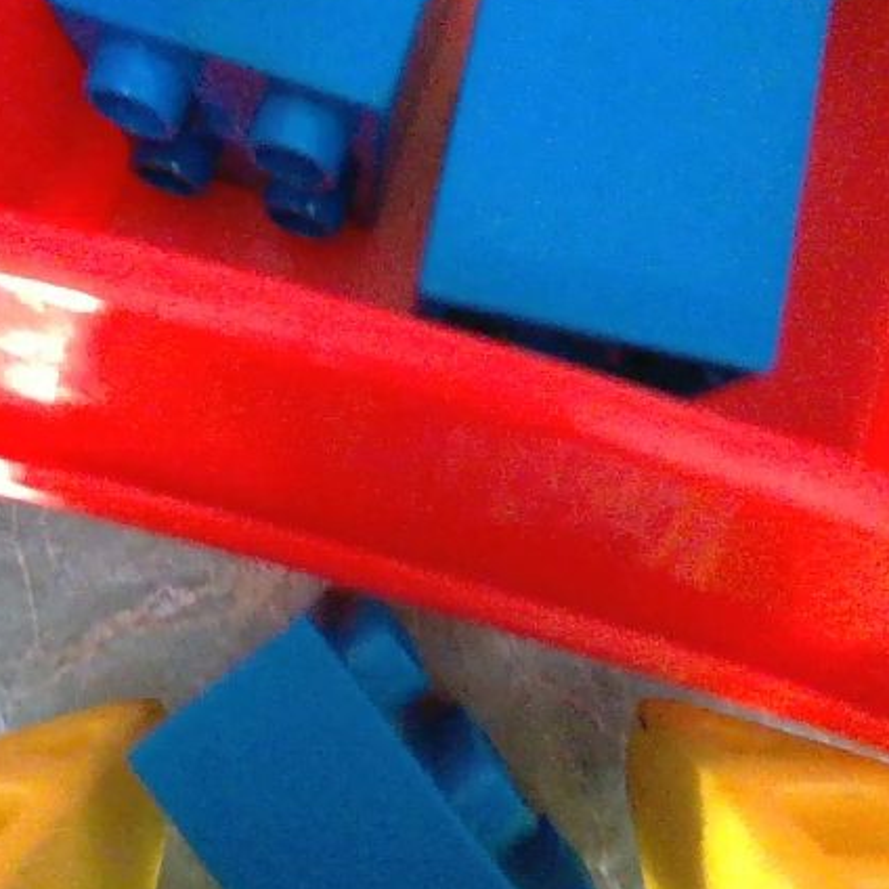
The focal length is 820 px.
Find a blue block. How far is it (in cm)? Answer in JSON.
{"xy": [621, 196], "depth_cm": 7.1}
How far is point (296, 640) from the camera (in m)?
0.070
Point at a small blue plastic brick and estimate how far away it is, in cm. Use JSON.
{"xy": [336, 827], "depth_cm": 6.8}
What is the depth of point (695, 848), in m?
0.075
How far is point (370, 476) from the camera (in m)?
0.064
